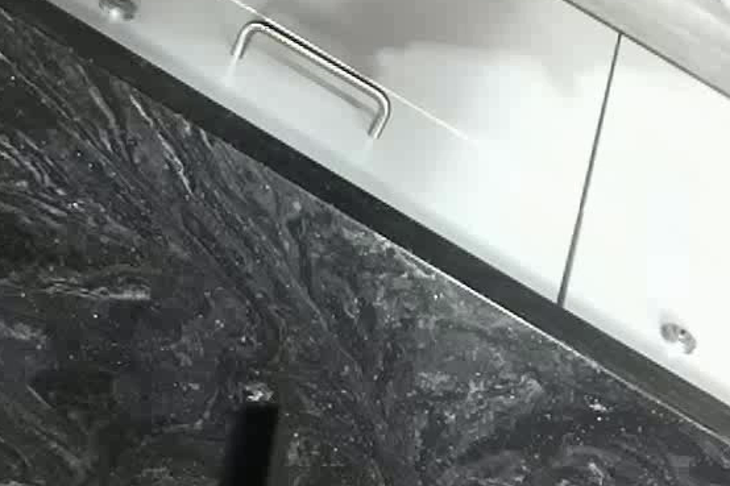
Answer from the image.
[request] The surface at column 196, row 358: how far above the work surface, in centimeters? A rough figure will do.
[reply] 0 cm
